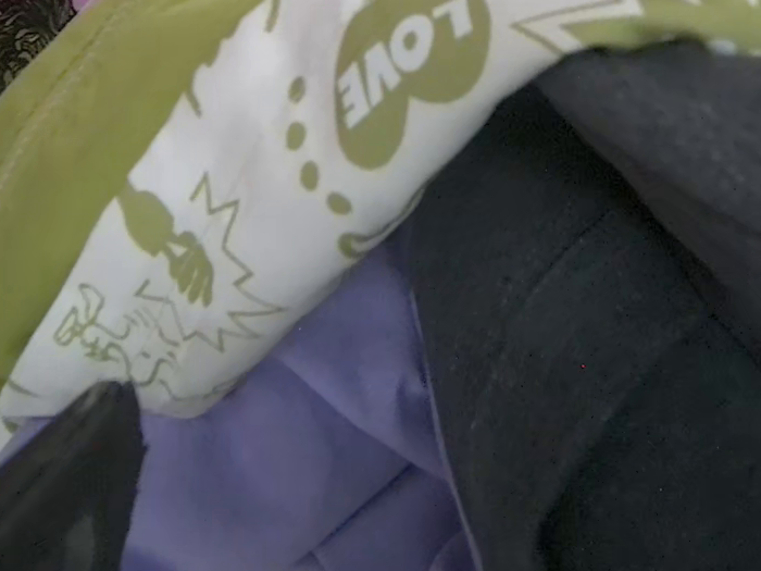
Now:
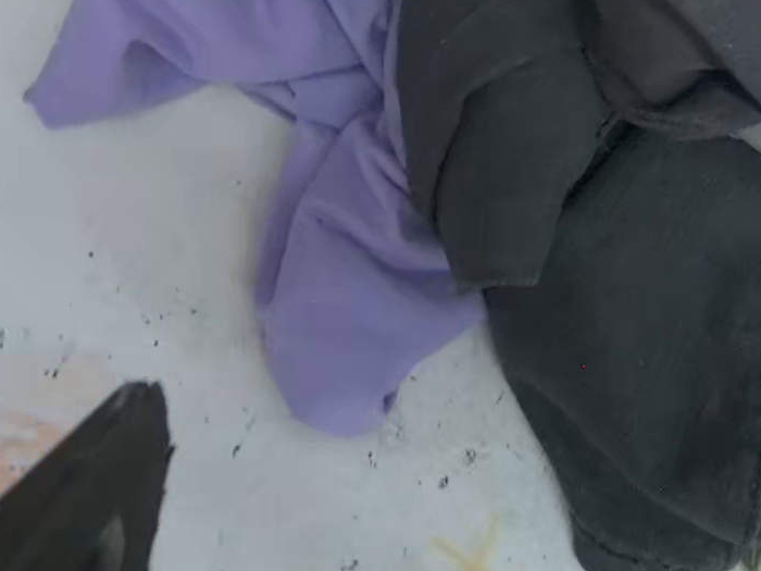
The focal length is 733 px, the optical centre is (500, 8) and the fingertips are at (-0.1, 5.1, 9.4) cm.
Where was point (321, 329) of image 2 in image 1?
out of view
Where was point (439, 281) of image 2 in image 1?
out of view
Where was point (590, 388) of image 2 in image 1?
out of view
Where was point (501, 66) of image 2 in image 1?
[580, 436]
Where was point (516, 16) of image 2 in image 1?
[575, 323]
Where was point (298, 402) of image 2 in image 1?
out of view
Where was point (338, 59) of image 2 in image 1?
[371, 478]
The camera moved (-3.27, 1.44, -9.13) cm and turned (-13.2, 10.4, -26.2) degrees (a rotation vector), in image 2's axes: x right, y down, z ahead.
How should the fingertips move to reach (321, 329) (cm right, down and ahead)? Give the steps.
In image 1: out of view, so can't triangulate
Depth by eye ≈ 22.3 cm
Right of the camera ≈ -5.4 cm
Down from the camera ≈ 9.1 cm
From the fingertips = (right, down, depth) - fingertips = (-5.4, 9.1, 22.3) - (-0.1, 5.1, 9.4) = (-5.3, 4.0, 12.9) cm
Is that point where the fingertips would close? no
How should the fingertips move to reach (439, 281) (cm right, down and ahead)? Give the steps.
In image 1: out of view, so can't triangulate
Depth by eye ≈ 24.5 cm
Right of the camera ≈ -2.0 cm
Down from the camera ≈ 8.5 cm
From the fingertips = (right, down, depth) - fingertips = (-2.0, 8.5, 24.5) - (-0.1, 5.1, 9.4) = (-1.9, 3.4, 15.1) cm
Is that point where the fingertips would close? no
